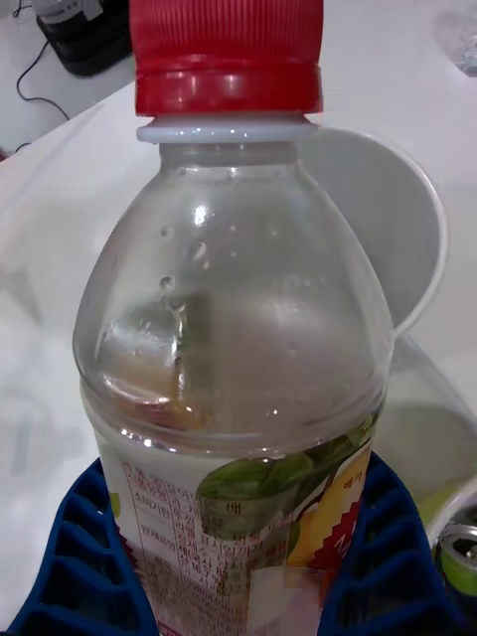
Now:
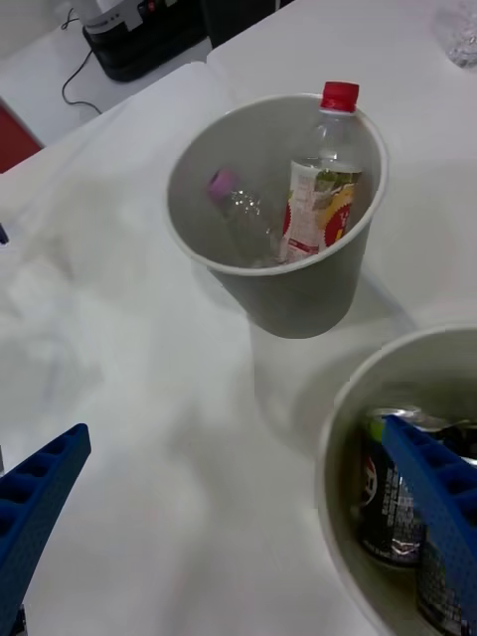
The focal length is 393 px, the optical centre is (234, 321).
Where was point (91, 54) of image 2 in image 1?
[48, 45]
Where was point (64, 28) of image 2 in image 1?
[15, 16]
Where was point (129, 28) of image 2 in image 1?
[88, 17]
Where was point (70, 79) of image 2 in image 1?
[24, 73]
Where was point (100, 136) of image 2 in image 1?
[65, 149]
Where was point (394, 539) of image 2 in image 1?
out of view
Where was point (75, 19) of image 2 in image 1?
[27, 6]
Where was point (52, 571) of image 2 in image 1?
out of view
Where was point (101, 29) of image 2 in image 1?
[58, 18]
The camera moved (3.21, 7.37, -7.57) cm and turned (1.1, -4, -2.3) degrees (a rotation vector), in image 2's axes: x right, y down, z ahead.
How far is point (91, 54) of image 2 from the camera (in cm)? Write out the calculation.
In image 1: (48, 45)
Lens distortion: too large to triangulate
Depth by eye ≈ 239.4 cm
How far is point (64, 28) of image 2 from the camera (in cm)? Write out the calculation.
In image 1: (15, 16)
Lens distortion: too large to triangulate
Depth by eye ≈ 261.1 cm
